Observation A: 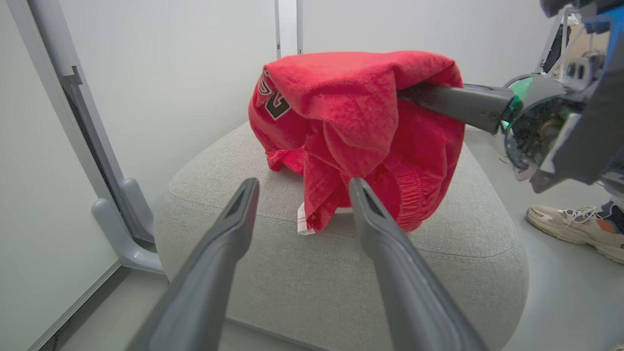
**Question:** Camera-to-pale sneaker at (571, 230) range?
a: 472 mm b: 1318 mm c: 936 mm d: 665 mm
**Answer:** d: 665 mm

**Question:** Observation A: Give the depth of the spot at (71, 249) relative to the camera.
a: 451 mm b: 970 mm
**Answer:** a: 451 mm

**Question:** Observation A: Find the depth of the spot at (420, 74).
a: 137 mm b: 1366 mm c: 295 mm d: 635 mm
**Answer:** a: 137 mm

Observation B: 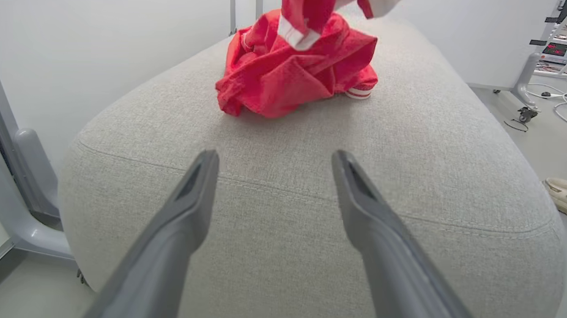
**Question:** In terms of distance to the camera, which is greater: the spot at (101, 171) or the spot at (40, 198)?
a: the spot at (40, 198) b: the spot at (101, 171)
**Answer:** a: the spot at (40, 198)

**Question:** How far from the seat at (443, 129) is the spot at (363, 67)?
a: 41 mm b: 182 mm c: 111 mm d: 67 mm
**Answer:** c: 111 mm

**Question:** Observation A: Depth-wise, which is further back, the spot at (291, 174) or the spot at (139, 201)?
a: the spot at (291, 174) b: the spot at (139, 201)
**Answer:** b: the spot at (139, 201)

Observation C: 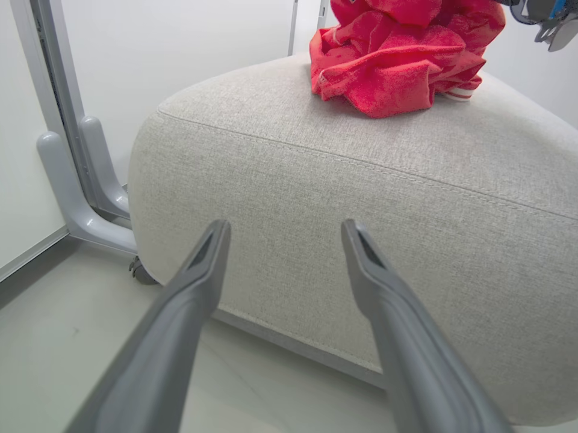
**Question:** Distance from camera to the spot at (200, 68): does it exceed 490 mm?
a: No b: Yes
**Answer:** b: Yes

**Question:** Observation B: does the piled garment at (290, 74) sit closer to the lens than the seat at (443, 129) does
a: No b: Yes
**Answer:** b: Yes

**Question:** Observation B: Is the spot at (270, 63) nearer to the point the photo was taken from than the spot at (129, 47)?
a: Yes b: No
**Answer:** a: Yes

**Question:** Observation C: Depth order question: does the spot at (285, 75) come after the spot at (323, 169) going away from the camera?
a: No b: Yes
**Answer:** b: Yes

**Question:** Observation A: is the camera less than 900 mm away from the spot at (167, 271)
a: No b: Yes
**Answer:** b: Yes

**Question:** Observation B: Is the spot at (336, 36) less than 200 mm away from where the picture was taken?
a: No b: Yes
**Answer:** a: No

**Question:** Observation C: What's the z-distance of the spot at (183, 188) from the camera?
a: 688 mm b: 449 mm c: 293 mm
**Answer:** c: 293 mm

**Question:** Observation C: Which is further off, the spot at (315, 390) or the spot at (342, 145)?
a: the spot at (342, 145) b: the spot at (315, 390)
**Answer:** b: the spot at (315, 390)

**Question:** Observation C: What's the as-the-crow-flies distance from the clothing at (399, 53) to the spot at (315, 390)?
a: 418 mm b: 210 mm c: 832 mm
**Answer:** a: 418 mm

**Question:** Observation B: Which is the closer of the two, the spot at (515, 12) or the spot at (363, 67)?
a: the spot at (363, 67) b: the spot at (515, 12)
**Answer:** a: the spot at (363, 67)

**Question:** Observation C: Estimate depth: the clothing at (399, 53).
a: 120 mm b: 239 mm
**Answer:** b: 239 mm

